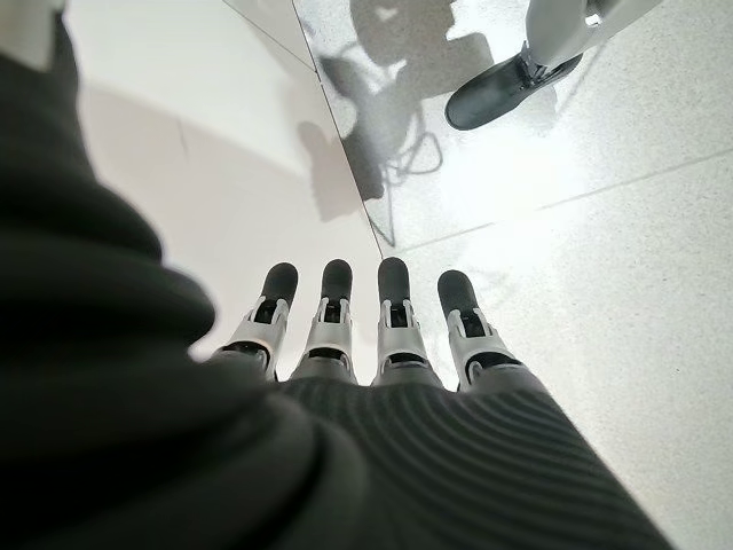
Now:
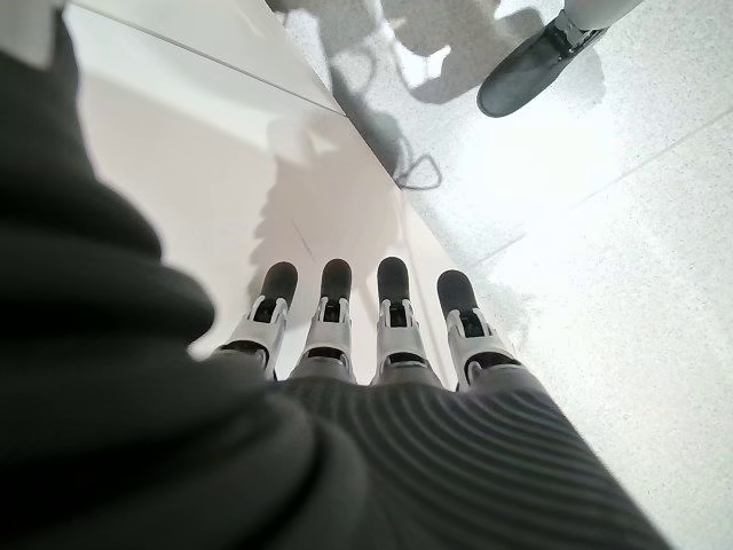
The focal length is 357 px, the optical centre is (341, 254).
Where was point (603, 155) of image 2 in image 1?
[534, 185]
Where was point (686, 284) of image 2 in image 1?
[570, 315]
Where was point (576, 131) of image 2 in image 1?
[518, 157]
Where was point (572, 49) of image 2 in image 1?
[533, 82]
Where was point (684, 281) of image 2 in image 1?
[569, 312]
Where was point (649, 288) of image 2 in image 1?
[540, 311]
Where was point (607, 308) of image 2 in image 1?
[501, 320]
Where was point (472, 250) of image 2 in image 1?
[405, 241]
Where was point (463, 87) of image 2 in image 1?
[435, 88]
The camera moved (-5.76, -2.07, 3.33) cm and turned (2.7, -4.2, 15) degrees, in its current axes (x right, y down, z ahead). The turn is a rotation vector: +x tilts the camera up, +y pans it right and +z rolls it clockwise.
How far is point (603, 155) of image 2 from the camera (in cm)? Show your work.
Match in image 1: (534, 185)
Lens distortion: too large to triangulate
Depth by eye ≈ 49.7 cm
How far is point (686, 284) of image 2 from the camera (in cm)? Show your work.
Match in image 1: (570, 315)
Lens distortion: too large to triangulate
Depth by eye ≈ 50.1 cm
